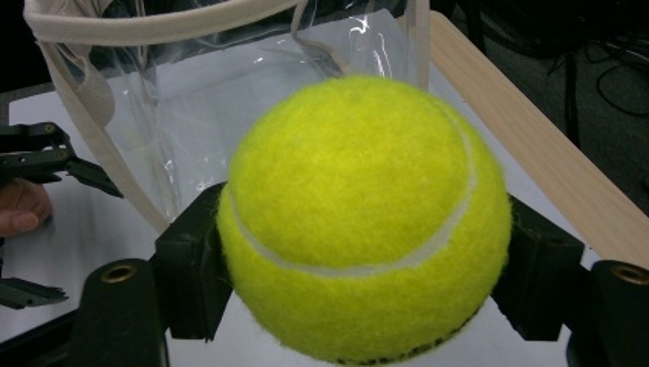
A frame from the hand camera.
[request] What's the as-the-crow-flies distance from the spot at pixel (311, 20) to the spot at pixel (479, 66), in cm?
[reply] About 24.5 cm.
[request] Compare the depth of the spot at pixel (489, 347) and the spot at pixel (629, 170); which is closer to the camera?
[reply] The spot at pixel (489, 347).
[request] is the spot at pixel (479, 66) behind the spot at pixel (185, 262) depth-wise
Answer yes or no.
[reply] Yes.
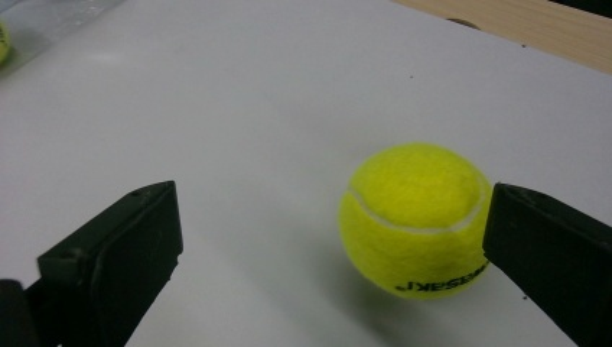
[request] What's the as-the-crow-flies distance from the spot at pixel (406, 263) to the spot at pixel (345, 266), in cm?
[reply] About 5.6 cm.
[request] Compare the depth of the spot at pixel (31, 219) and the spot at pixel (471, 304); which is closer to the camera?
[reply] The spot at pixel (471, 304).
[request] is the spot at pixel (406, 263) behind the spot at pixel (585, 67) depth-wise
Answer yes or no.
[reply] No.
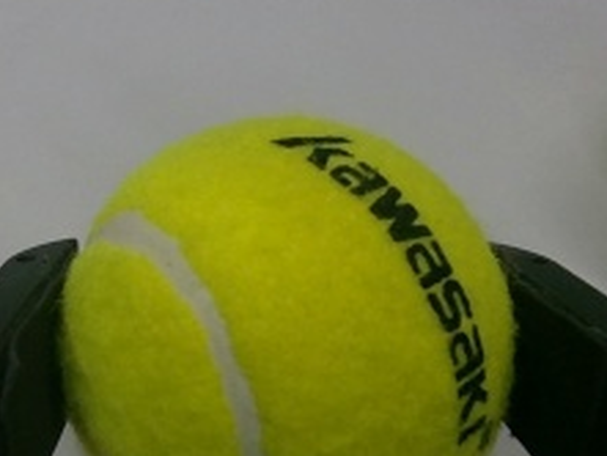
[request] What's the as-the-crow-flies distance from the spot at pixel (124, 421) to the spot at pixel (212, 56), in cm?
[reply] About 16.0 cm.
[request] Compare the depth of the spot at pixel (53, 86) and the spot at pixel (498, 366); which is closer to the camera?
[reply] The spot at pixel (498, 366).
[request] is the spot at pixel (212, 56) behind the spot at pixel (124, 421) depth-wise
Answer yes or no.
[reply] Yes.
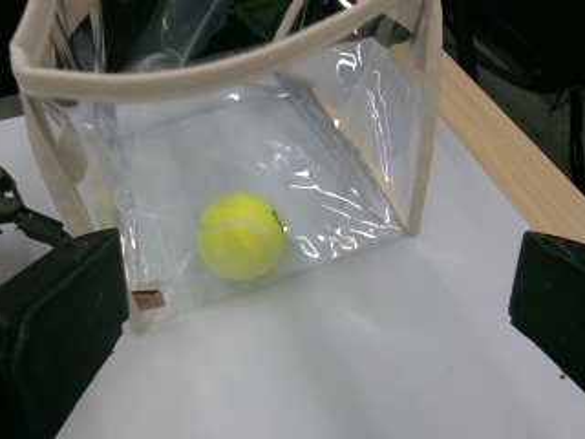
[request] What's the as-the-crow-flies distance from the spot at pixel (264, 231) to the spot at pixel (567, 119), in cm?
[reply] About 151.5 cm.
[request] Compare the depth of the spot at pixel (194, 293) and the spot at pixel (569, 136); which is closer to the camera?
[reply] The spot at pixel (194, 293).
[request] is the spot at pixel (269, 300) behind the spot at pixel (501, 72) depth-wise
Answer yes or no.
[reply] No.
